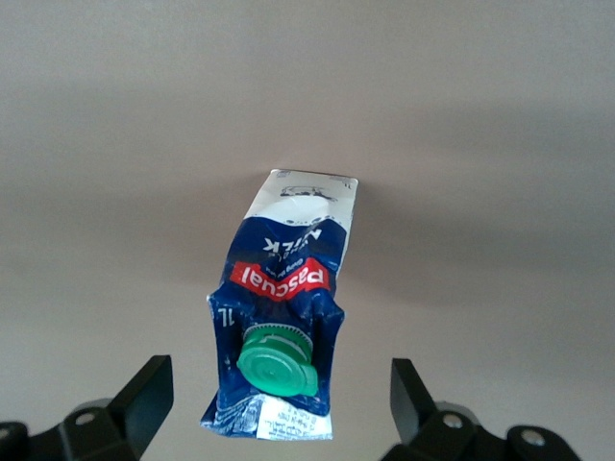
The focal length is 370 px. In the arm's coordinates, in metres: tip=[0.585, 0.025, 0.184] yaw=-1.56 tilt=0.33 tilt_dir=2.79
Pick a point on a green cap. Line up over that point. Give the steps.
Green cap: at (274, 362)
Going straight down, the gripper lands at: (285, 367)
Offset right in the image ≈ -0.002 m
Offset up in the image ≈ 0.012 m
Image right, in the arm's axes = (cos(yaw), sin(yaw)) = (cos(-1.56), sin(-1.56)) = (0.011, -1.000)
Image up, in the arm's axes = (-sin(yaw), cos(yaw)) = (1.000, 0.011)
Move = offset right × image right + offset up × image up = -0.002 × (0.011, -1.000) + 0.012 × (1.000, 0.011) = (0.012, 0.002) m
Target = tip + move = (0.585, 0.025) + (0.012, 0.002) = (0.597, 0.027) m
Length of the move = √(0.012² + 0.002²) = 0.012 m
Lined up before the move (within 0.02 m)? 0.012 < 0.02, so yes
